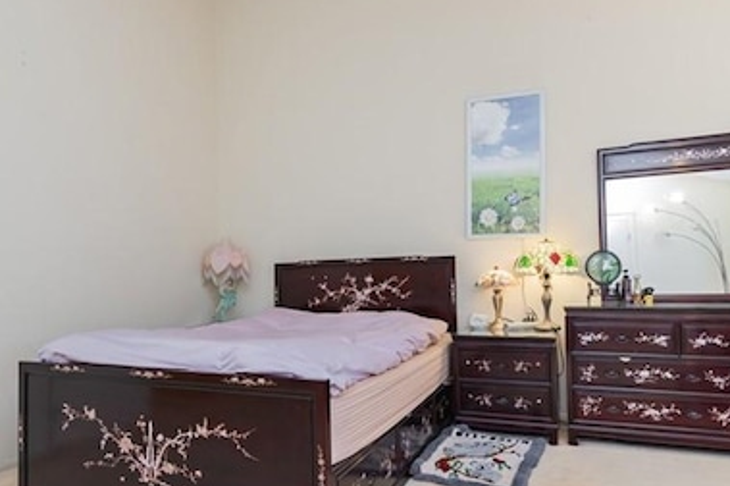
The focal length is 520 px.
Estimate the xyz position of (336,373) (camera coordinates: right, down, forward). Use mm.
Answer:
(-107, 483, 1848)

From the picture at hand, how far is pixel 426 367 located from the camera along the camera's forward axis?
114 inches

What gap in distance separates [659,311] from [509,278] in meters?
0.94

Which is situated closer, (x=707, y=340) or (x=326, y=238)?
(x=707, y=340)

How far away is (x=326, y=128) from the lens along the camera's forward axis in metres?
4.48

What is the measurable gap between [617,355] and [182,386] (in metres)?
2.48

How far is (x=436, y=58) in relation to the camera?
13.8ft

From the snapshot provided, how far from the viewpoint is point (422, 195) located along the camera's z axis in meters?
4.16

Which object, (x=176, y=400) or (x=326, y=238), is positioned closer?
(x=176, y=400)

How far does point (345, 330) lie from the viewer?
306 cm

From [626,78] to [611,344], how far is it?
1871 millimetres

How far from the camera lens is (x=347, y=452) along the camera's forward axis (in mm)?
1833

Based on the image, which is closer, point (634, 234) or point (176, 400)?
point (176, 400)

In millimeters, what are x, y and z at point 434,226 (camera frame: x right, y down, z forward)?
(541, -107, 4101)

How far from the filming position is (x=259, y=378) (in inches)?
71.5

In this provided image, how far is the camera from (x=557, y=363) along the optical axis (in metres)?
3.31

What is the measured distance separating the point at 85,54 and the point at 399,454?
318 cm

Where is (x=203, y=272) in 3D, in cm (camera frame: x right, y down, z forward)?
(-143, 28, 451)

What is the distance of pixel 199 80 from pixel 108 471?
11.5ft

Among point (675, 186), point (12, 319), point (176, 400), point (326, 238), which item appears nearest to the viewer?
point (176, 400)

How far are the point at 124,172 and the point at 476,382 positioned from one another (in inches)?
112

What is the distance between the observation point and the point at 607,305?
326 cm

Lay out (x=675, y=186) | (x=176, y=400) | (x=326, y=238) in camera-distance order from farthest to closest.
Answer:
(x=326, y=238) > (x=675, y=186) > (x=176, y=400)
